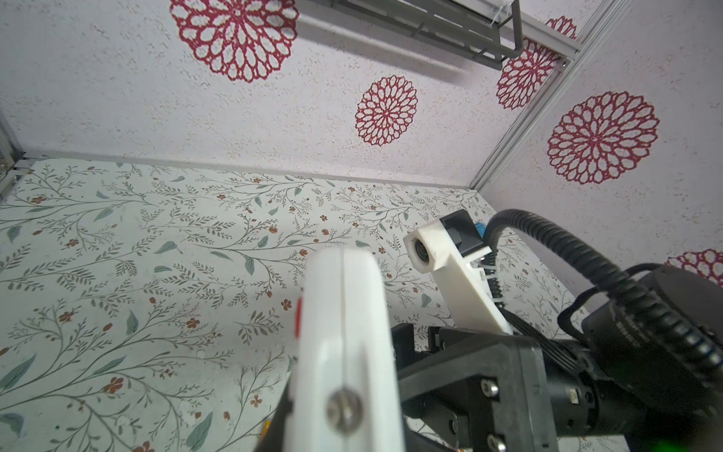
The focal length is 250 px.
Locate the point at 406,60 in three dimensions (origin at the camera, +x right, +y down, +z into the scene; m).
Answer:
(0.152, -0.348, 0.576)

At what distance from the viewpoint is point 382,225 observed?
0.602 metres

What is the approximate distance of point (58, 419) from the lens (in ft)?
0.813

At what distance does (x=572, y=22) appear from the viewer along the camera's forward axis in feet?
2.021

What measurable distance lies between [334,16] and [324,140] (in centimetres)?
24.2

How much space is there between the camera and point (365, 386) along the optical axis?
64 millimetres

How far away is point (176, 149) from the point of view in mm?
555

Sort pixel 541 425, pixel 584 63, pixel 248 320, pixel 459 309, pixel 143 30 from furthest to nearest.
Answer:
pixel 584 63
pixel 143 30
pixel 248 320
pixel 459 309
pixel 541 425

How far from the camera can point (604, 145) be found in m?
0.627

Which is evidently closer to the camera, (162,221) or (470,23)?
(162,221)

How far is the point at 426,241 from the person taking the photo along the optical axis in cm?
18.4

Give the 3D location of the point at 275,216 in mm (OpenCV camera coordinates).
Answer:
(-133, -14, 521)

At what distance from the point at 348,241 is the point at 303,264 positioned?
118mm

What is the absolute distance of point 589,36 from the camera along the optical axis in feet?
2.070

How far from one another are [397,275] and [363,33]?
464 millimetres

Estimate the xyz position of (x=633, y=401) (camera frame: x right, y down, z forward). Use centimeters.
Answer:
(18.5, 10.5, 16.0)

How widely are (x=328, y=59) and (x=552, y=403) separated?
1.926ft

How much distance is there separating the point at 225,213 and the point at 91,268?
7.85 inches

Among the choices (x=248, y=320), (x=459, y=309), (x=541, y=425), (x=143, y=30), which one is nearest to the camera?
(x=541, y=425)

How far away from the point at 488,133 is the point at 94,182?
3.255ft

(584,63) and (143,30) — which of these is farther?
(584,63)

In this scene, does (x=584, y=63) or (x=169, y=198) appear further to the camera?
(x=584, y=63)

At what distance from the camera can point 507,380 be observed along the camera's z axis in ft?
0.381
